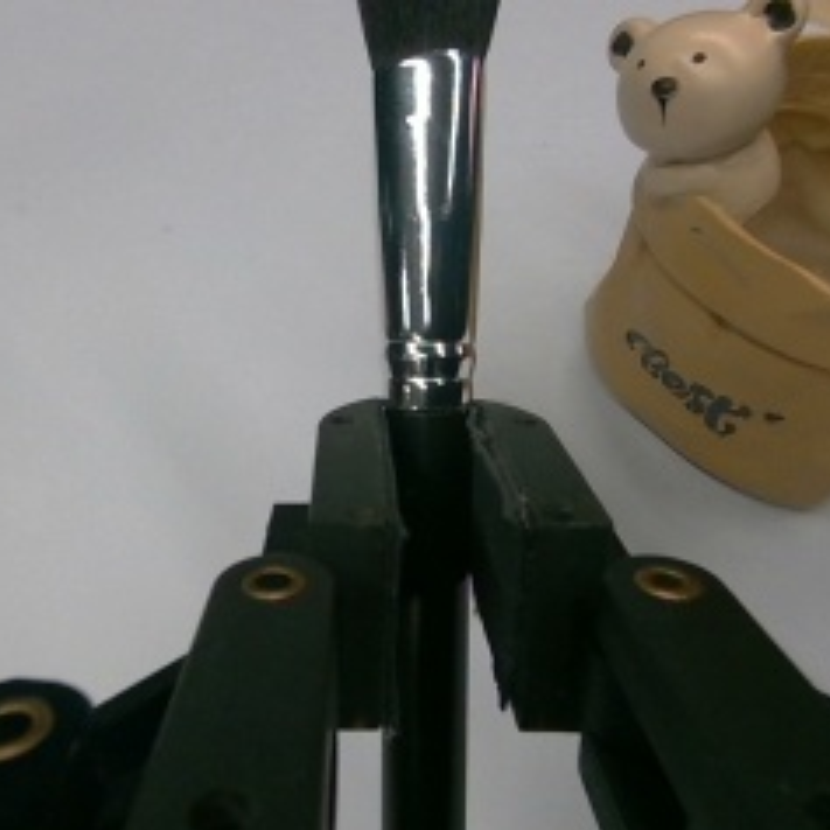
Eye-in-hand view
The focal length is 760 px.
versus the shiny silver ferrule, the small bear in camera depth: farther
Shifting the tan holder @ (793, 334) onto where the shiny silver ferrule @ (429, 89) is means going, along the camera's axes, 3 in left, 1 in up and 2 in back.
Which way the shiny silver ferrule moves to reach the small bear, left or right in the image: right.
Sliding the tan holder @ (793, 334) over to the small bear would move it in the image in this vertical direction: up.
